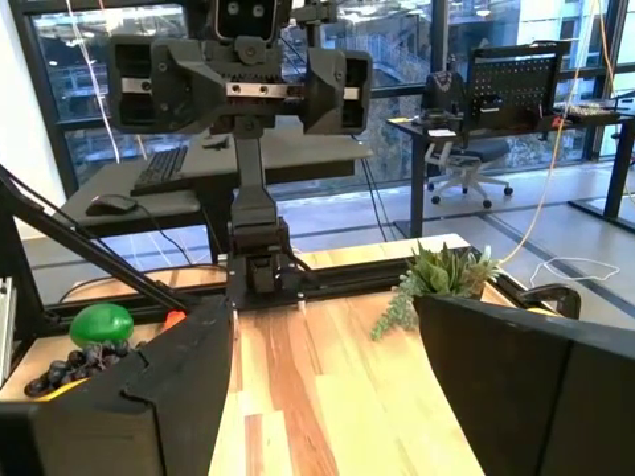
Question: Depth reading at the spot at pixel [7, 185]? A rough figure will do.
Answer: 0.5 m.

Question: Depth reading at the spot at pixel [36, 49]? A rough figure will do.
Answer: 3.1 m.

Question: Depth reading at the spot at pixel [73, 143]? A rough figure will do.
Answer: 3.4 m.

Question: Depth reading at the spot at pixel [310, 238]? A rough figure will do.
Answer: 3.1 m.

